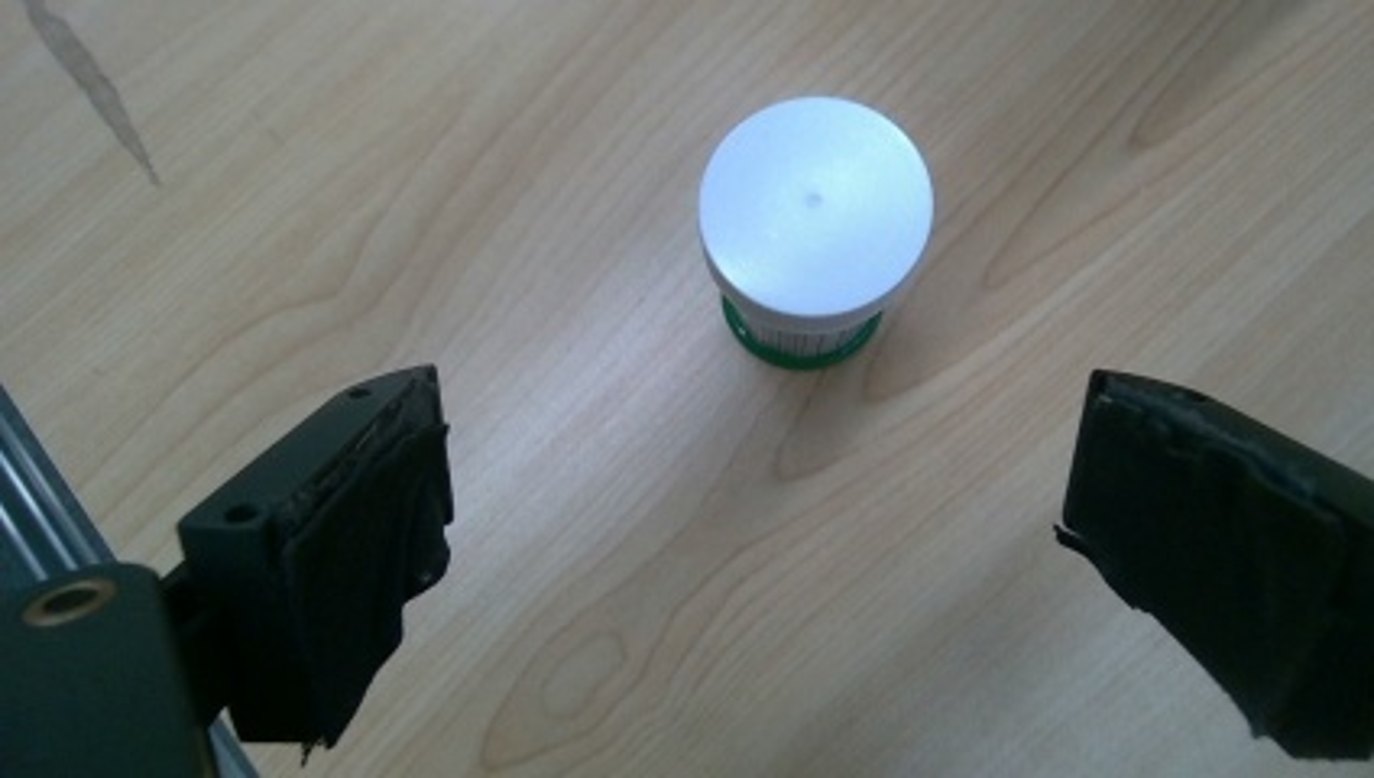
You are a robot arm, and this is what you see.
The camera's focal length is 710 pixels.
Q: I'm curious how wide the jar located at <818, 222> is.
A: ~3.8 cm
